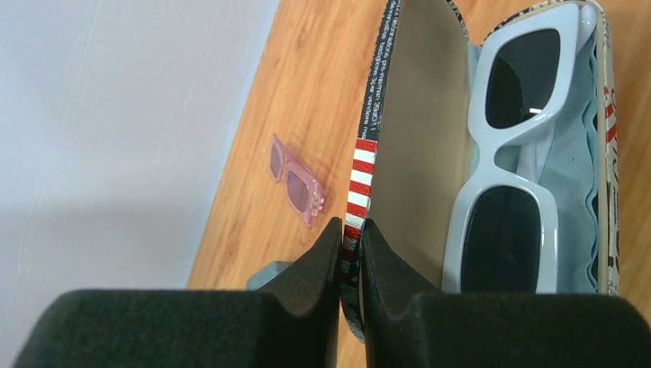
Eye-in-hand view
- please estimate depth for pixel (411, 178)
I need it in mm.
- Approx. 150 millimetres.
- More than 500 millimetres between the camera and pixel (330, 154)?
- No.
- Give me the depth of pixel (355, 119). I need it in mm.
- Approx. 368 millimetres.
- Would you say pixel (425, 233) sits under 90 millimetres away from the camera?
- No.
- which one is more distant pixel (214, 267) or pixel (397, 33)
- Pixel (214, 267).
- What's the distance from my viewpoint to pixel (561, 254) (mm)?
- Approx. 130 millimetres.
